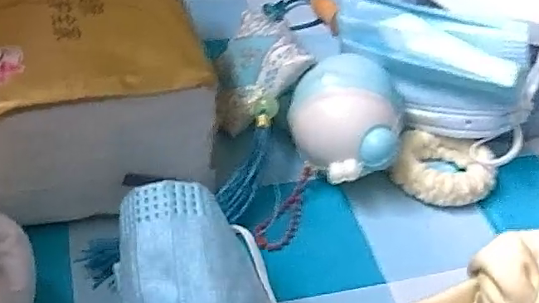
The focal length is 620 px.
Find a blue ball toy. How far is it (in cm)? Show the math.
Position in the image: (340, 114)
Edge pixels: (323, 58), (365, 174)
Size in pixels = sqrt((365 - 323)**2 + (174 - 58)**2) = 123 px
Actual size ~ 4.9 cm
Distance = focal length * actual size / size in pixels = 620 * 4.9 / 123 = 24.7 cm
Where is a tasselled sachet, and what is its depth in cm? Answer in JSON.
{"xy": [257, 65], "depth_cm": 25.6}
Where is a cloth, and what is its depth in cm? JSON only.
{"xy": [506, 289], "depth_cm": 15.8}
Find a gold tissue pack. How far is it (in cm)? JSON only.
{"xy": [65, 73], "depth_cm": 19.6}
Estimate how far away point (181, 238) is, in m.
0.153
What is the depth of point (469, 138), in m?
0.255
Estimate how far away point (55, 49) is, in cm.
20.5
